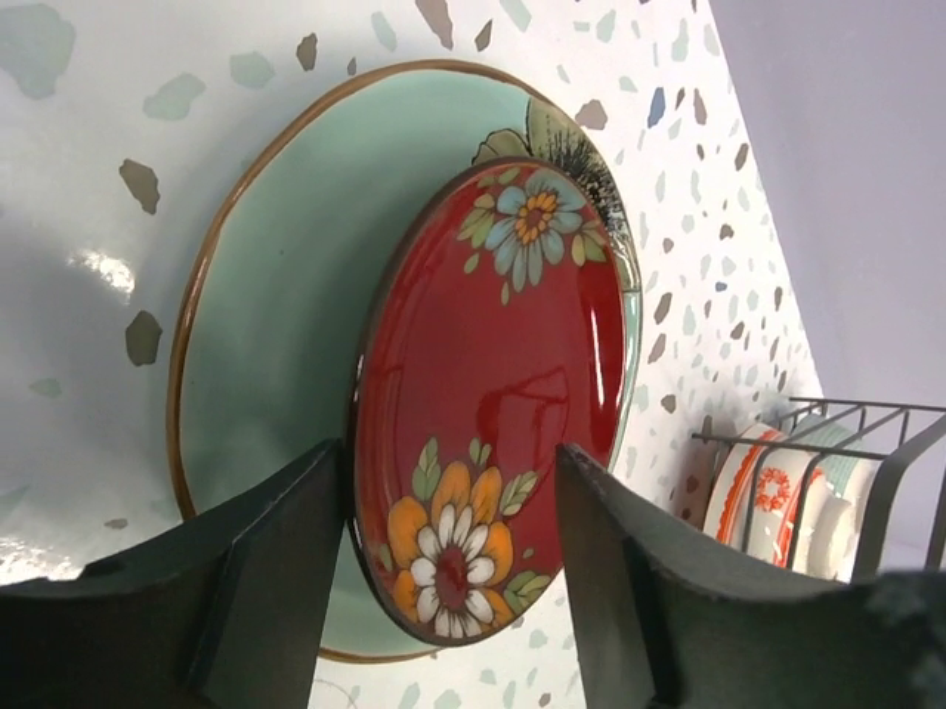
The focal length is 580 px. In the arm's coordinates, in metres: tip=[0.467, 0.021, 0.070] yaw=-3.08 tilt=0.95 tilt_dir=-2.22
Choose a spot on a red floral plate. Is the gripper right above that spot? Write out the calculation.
Red floral plate: pixel (491, 365)
Going straight down, the gripper lands at: (415, 440)
Error right in the image ≈ 0.035 m
Error up in the image ≈ 0.015 m
Image right, in the arm's axes = (cos(yaw), sin(yaw)) = (cos(-3.08), sin(-3.08)) = (-0.998, -0.062)
Image up, in the arm's axes = (-sin(yaw), cos(yaw)) = (0.062, -0.998)
Move = error right × image right + error up × image up = 0.035 × (-0.998, -0.062) + 0.015 × (0.062, -0.998) = (-0.034, -0.017) m
Target = tip + move = (0.467, 0.021) + (-0.034, -0.017) = (0.433, 0.004) m
Distance to move = √((-0.034)² + (-0.017)²) = 0.038 m
Lined up (within 0.02 m)? 0.038 ≥ 0.02, so no
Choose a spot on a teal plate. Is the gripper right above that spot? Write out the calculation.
Teal plate: pixel (303, 237)
Going straight down, the gripper lands at: (415, 440)
Error right in the image ≈ -0.019 m
Error up in the image ≈ 0.054 m
Image right, in the arm's axes = (cos(yaw), sin(yaw)) = (cos(-3.08), sin(-3.08)) = (-0.998, -0.062)
Image up, in the arm's axes = (-sin(yaw), cos(yaw)) = (0.062, -0.998)
Move = error right × image right + error up × image up = -0.019 × (-0.998, -0.062) + 0.054 × (0.062, -0.998) = (0.022, -0.053) m
Target = tip + move = (0.467, 0.021) + (0.022, -0.053) = (0.489, -0.032) m
Distance to move = √(0.022² + (-0.053)²) = 0.057 m
Lined up (within 0.02 m)? 0.057 ≥ 0.02, so no
